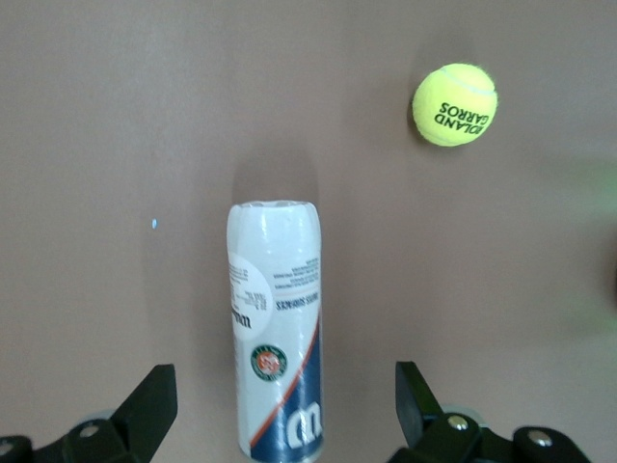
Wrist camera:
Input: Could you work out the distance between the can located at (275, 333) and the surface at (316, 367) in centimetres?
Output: 5 cm.
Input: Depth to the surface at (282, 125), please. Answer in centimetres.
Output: 32 cm.
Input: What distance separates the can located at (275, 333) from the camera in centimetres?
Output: 28 cm.
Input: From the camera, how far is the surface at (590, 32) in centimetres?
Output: 38 cm.
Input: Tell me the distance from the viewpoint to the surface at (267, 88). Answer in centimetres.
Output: 32 cm.
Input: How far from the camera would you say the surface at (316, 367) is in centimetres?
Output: 30 cm.
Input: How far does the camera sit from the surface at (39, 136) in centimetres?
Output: 28 cm.
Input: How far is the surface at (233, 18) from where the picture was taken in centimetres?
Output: 30 cm.
